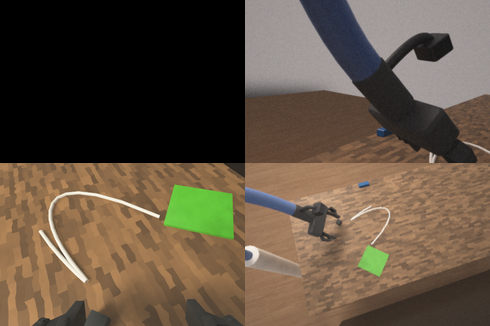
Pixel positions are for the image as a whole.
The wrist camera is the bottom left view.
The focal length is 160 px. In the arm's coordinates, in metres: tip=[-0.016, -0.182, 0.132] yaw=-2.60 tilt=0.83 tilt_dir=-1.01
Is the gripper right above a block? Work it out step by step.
Block: pixel (97, 324)
Spot straight below the gripper: (136, 319)
Gap right in the image ≈ -0.040 m
Gap up in the image ≈ -0.008 m
Image right, in the arm's axes = (cos(yaw), sin(yaw)) = (cos(-2.60), sin(-2.60)) = (-0.857, -0.516)
Image up, in the arm's axes = (-sin(yaw), cos(yaw)) = (0.516, -0.857)
Move = gap right * image right + gap up * image up = -0.040 * (-0.857, -0.516) + (-0.008) * (0.516, -0.857) = (0.030, 0.027) m
Goal = tip + move = (-0.016, -0.182) + (0.030, 0.027) = (0.014, -0.155) m
Distance to move = sqrt(0.030^2 + 0.027^2) = 0.040 m
Lined up (within 0.02 m)? 0.040 >= 0.02, so no
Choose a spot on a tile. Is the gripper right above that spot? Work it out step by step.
Tile: pixel (201, 211)
Spot straight below the gripper: (136, 319)
Gap right in the image ≈ 0.112 m
Gap up in the image ≈ 0.167 m
Image right, in the arm's axes = (cos(yaw), sin(yaw)) = (cos(-2.60), sin(-2.60)) = (-0.857, -0.516)
Image up, in the arm's axes = (-sin(yaw), cos(yaw)) = (0.516, -0.857)
Move = gap right * image right + gap up * image up = 0.112 * (-0.857, -0.516) + 0.167 * (0.516, -0.857) = (-0.010, -0.201) m
Goal = tip + move = (-0.016, -0.182) + (-0.010, -0.201) = (-0.026, -0.383) m
Distance to move = sqrt((-0.010)^2 + (-0.201)^2) = 0.201 m
Lined up (within 0.02 m)? 0.201 >= 0.02, so no
